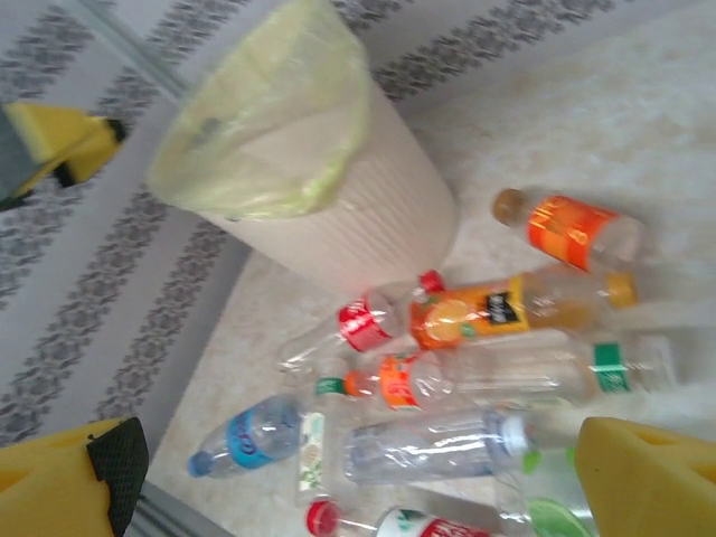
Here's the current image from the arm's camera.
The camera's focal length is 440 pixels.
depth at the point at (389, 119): 46.6 cm
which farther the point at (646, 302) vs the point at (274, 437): the point at (274, 437)
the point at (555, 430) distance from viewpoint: 36.5 cm
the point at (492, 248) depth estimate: 50.9 cm
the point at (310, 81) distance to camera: 36.0 cm
